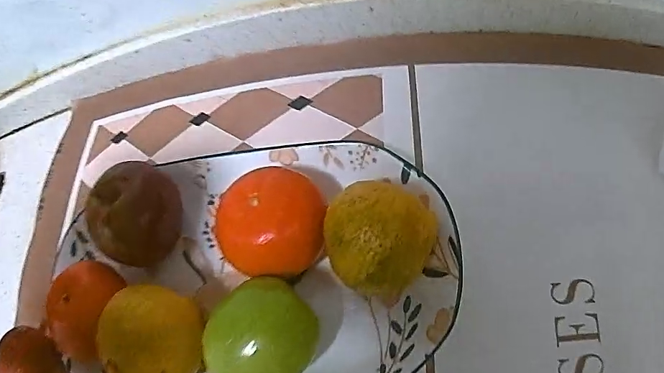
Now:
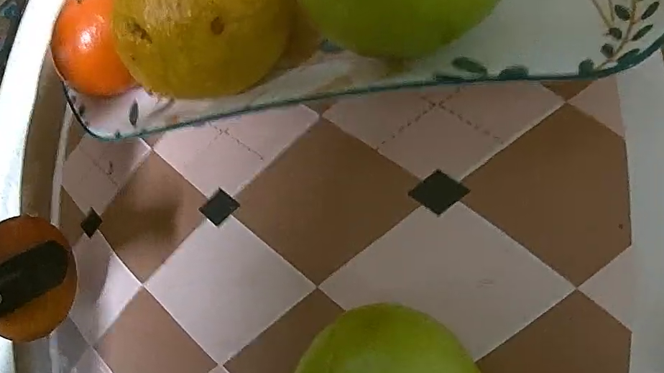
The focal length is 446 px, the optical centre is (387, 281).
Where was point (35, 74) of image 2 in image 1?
[13, 283]
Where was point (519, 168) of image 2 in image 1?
out of view
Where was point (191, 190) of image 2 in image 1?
out of view
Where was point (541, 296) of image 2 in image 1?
out of view
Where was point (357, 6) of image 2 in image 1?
out of view
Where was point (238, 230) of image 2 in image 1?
out of view
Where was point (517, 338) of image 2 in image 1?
out of view
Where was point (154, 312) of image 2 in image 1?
out of view
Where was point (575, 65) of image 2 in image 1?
out of view
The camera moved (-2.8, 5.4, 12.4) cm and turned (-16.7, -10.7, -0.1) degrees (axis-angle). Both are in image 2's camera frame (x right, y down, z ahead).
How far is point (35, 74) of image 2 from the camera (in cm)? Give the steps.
In image 1: (13, 283)
Lens distortion: too large to triangulate
Depth ~ 21.0 cm
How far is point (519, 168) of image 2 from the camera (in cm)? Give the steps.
In image 1: out of view, so can't triangulate
Depth ~ 13.2 cm
